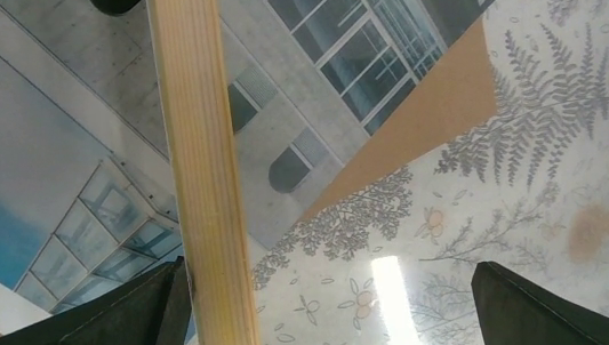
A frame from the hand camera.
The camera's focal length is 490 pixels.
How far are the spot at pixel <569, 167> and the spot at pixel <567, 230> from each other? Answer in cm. 4.7
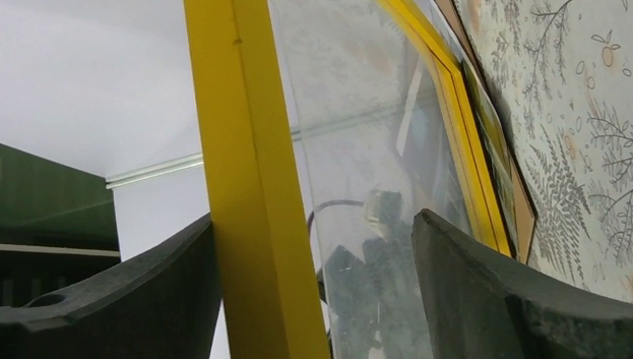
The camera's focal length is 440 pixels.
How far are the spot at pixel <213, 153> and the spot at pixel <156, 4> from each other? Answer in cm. 55.1
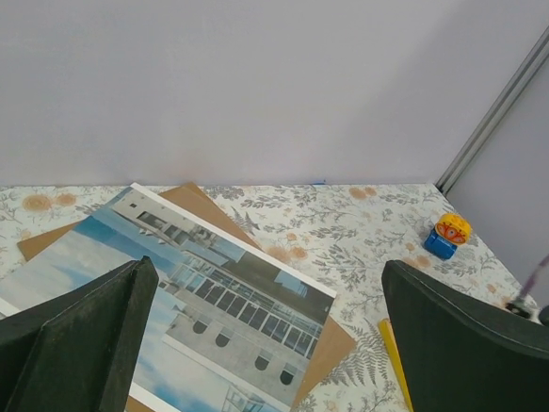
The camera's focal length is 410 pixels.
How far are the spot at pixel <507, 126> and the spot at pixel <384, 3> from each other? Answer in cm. 45.7
